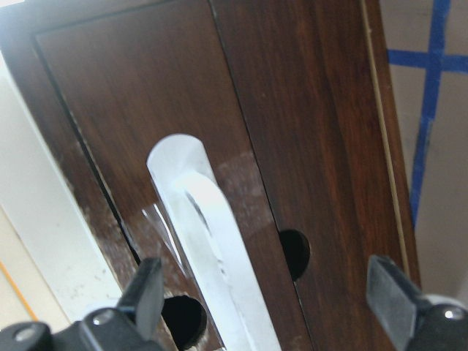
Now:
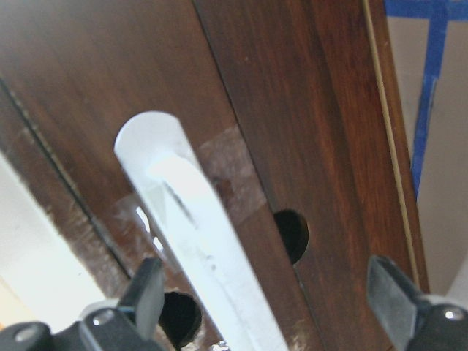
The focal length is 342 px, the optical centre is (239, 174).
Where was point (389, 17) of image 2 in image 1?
[391, 65]
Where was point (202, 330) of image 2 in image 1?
[206, 335]
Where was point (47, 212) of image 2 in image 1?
[85, 213]
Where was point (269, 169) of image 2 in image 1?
[277, 191]
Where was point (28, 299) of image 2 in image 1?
[60, 288]
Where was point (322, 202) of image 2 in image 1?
[324, 225]
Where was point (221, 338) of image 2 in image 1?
[222, 345]
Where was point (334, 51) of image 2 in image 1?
[341, 92]
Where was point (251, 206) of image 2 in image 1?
[259, 223]
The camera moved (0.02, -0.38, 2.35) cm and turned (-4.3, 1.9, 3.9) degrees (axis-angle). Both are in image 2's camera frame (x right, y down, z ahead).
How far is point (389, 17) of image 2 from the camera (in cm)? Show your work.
In image 1: (391, 65)
Lens distortion: small
Without the rotation = (391, 65) rotated by (4.3, -1.9, -3.9) degrees = (373, 28)
Disparity in x = 373 - 389 = -16 px
Pixels from centre = 373 - 239 = 134 px
Depth = (focal length × move right - pixels from centre × move ahead) / disparity = (342 × 0.02 - 134 × 2.35) / (-16) = (6.84 - 314.9) / (-16) = -308.06 / (-16) = 19.3 cm
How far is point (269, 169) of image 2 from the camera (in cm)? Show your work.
In image 1: (277, 191)
Lens distortion: small
Without the rotation = (277, 191) rotated by (4.3, -1.9, -3.9) degrees = (266, 163)
Disparity in y = 163 - 169 = -6 px, too small to triangulate
Estimated depth ≈ 18.3 cm
